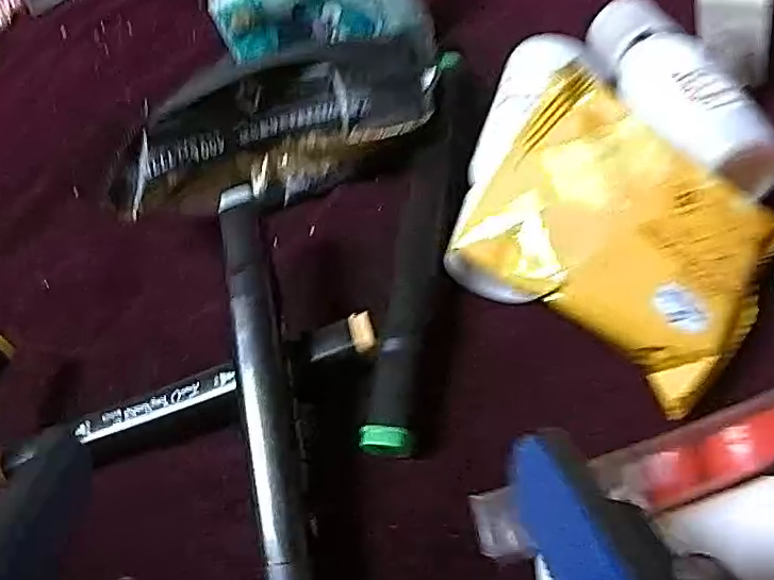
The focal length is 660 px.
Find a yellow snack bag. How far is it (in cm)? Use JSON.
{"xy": [594, 219], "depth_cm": 14.1}
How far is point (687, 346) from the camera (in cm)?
13.0
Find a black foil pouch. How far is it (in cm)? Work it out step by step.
Position in the image: (286, 123)
Edge pixels: (257, 60), (285, 202)
Span in pixels = sqrt((285 - 257)**2 + (202 - 60)**2) = 145 px
Physical span ~ 5.1 cm
Distance = focal length * physical span / span in pixels = 660 * 5.1 / 145 = 23.2 cm
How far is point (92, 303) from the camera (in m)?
0.252
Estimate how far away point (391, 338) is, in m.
0.174
